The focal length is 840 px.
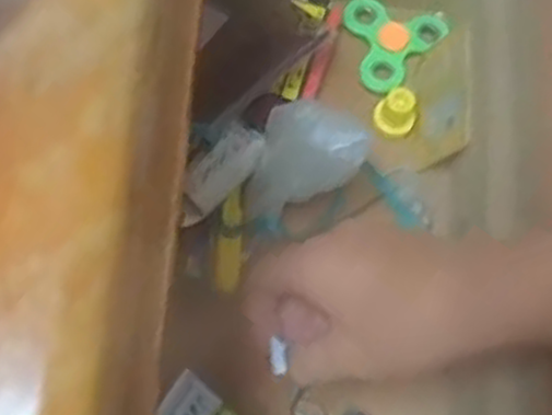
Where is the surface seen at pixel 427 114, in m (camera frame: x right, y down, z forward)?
(0.099, -0.061, 0.560)

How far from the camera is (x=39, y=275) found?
198mm

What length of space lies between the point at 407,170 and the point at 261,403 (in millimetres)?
172

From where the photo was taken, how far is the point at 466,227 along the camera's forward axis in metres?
0.499

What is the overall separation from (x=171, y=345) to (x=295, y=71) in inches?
7.48

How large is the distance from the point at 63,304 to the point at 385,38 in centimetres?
41.2

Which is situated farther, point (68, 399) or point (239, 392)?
point (239, 392)

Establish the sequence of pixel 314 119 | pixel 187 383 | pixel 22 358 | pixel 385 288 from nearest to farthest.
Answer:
pixel 22 358, pixel 385 288, pixel 187 383, pixel 314 119

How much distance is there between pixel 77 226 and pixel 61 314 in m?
0.022

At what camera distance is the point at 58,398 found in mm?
192

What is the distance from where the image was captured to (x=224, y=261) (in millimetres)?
493

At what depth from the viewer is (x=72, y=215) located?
0.667 feet

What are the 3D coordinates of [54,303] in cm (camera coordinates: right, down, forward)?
(-5.3, 2.3, 19.7)

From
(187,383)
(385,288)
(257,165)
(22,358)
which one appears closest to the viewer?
(22,358)

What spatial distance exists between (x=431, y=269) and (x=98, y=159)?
0.600 ft

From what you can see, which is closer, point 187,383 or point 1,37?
point 1,37

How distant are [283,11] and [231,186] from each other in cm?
12.0

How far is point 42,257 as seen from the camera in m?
0.200

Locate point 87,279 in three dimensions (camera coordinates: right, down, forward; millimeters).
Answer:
(-46, 18, 201)

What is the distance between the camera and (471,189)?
0.498 meters

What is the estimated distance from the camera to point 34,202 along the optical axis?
8.01 inches

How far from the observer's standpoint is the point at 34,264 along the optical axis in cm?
19.9

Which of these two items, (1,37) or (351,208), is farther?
(351,208)
